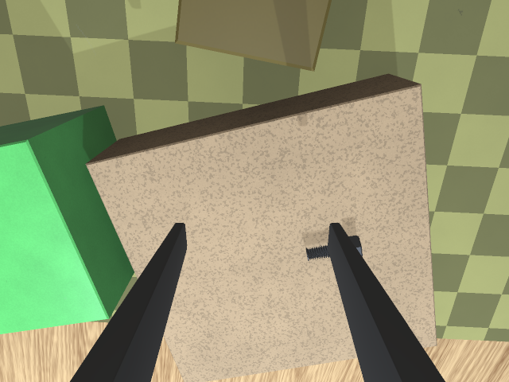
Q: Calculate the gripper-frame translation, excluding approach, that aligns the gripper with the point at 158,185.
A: Left by 5.4 cm, up by 0.5 cm.
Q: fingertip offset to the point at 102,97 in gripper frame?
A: Left by 9.9 cm, up by 4.3 cm, forward by 9.6 cm.
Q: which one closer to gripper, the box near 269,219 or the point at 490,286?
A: The box near 269,219.
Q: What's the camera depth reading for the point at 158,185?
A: 19.9 cm.
